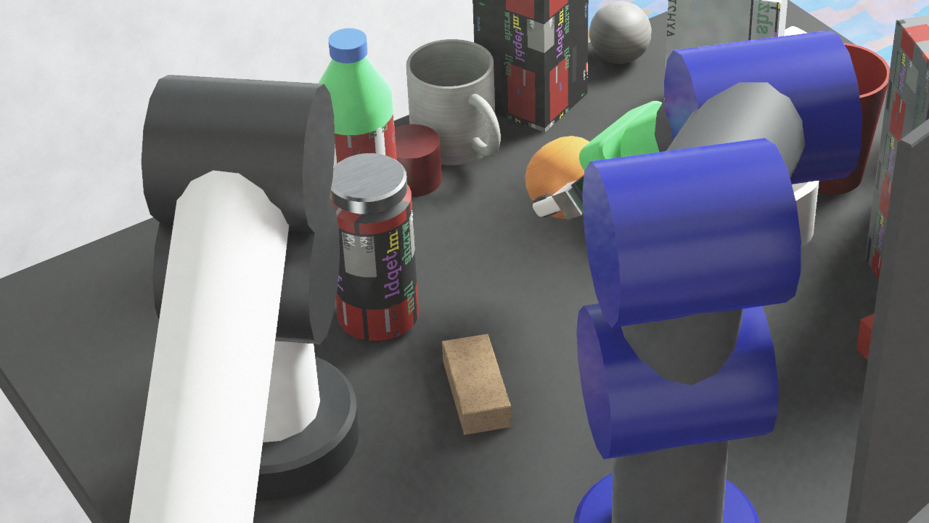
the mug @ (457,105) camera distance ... 1.62 metres
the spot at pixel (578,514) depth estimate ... 1.30 metres
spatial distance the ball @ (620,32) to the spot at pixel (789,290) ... 0.68 metres
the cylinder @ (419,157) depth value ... 1.61 metres
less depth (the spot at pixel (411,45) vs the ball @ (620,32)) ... The ball @ (620,32)
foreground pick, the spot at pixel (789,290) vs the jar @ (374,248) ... The spot at pixel (789,290)
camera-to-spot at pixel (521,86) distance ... 1.68 metres
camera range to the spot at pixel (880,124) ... 1.69 metres
